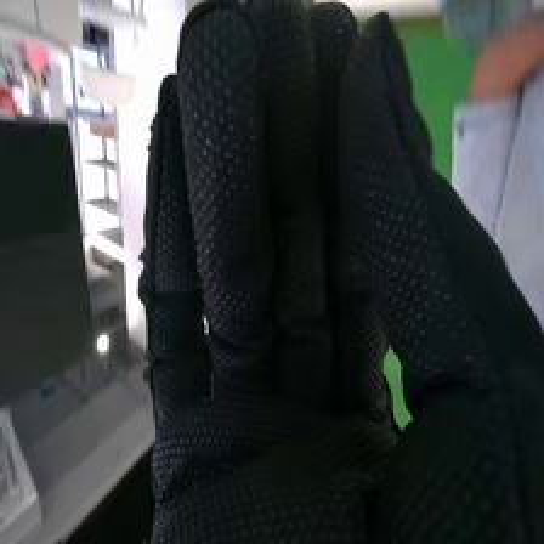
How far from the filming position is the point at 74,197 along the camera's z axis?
28.12 inches

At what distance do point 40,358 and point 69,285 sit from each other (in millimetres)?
116

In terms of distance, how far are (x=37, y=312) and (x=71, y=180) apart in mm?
199

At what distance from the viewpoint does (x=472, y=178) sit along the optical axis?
54.7cm

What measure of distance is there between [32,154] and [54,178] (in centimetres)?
5.1

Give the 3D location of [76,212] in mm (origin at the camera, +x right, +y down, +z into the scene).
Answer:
(-525, -86, 721)

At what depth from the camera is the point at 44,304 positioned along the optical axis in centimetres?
66.8

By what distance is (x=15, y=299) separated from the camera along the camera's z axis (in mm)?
617

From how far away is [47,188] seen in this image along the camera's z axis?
0.653 metres

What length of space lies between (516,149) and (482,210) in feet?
0.256

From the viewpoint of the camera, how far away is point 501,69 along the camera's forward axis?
0.504 metres

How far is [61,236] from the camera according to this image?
27.15 inches

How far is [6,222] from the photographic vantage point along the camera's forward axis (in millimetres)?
591

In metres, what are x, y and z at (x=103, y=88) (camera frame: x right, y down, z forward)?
(-1.285, -0.765, 2.039)

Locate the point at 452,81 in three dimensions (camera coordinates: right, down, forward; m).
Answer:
(0.578, -0.345, 0.882)

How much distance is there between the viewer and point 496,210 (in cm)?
53.5
